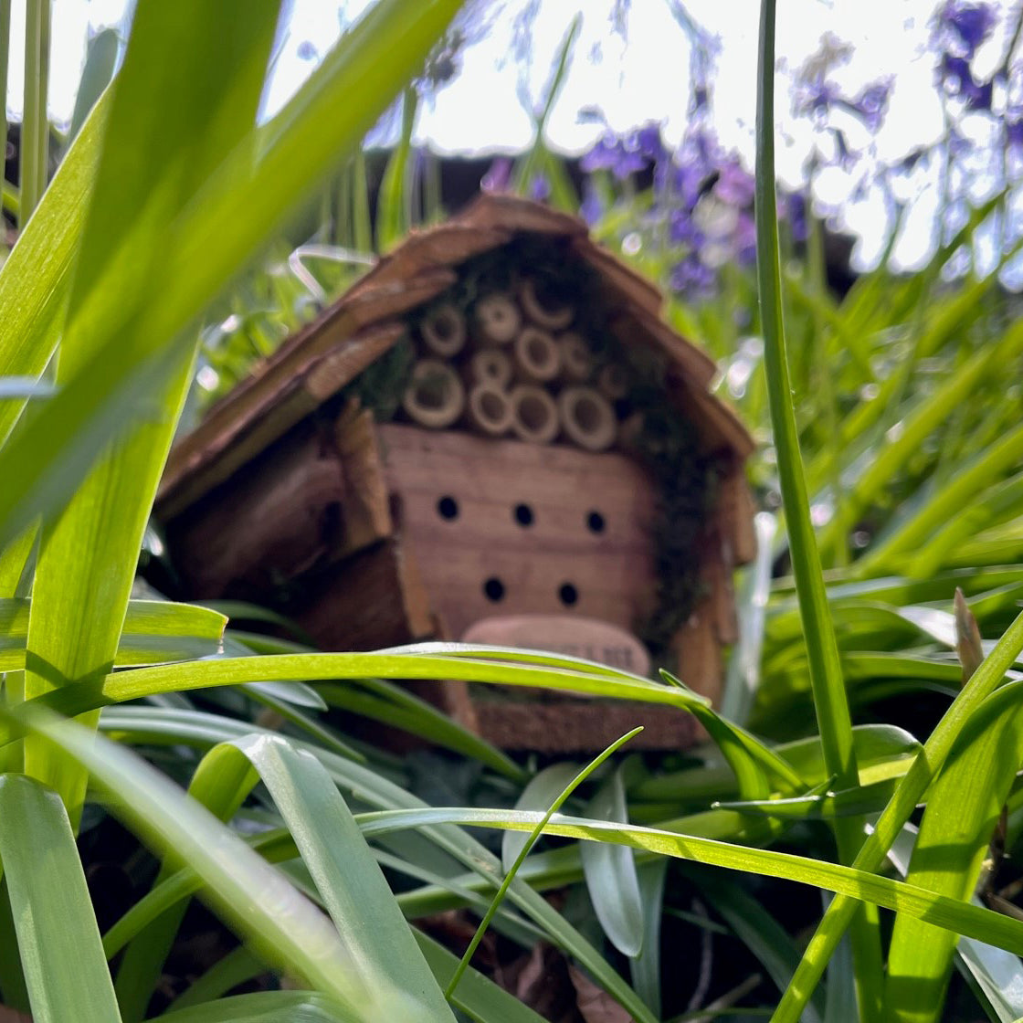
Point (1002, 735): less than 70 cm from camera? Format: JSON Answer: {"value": true}
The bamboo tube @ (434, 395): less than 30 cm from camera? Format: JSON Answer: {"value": false}
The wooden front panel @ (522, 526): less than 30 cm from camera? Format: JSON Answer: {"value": false}
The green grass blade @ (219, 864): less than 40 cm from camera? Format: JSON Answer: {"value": true}
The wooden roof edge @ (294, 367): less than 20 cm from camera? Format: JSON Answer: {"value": false}
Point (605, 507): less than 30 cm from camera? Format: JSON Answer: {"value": false}
